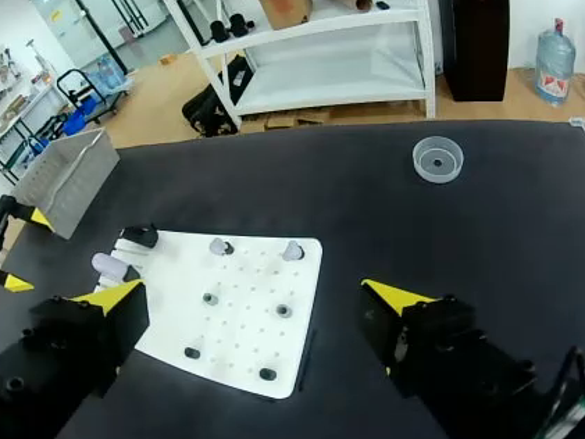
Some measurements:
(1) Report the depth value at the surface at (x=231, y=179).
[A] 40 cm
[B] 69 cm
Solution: [A] 40 cm
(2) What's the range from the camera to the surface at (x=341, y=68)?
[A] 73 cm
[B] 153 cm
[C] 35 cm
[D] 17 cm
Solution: [B] 153 cm
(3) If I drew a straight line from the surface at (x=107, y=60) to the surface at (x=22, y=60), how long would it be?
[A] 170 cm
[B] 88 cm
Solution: [A] 170 cm
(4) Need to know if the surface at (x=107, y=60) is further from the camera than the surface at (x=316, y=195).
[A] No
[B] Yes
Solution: [B] Yes
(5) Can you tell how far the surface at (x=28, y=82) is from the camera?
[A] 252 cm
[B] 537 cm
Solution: [A] 252 cm
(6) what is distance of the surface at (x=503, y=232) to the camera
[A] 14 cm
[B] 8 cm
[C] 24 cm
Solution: [C] 24 cm
